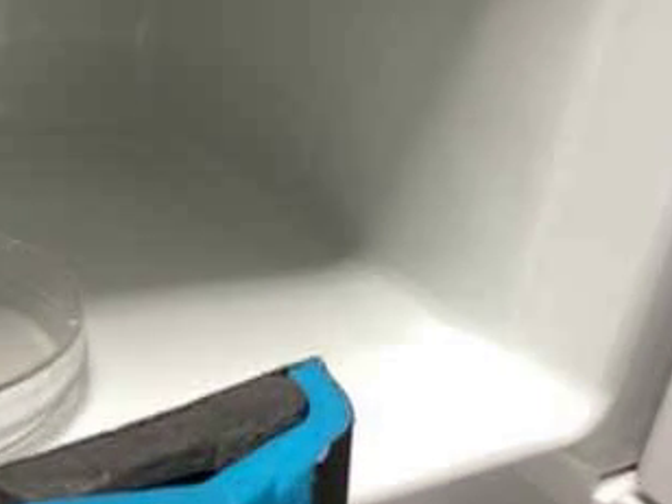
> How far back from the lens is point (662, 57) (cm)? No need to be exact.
24 cm
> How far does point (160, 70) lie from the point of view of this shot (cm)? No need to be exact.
43 cm
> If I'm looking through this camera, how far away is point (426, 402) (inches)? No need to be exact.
10 in
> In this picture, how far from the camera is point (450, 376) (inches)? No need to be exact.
11 in
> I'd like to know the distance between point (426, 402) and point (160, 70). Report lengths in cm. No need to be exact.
23 cm
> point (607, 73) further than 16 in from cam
nope
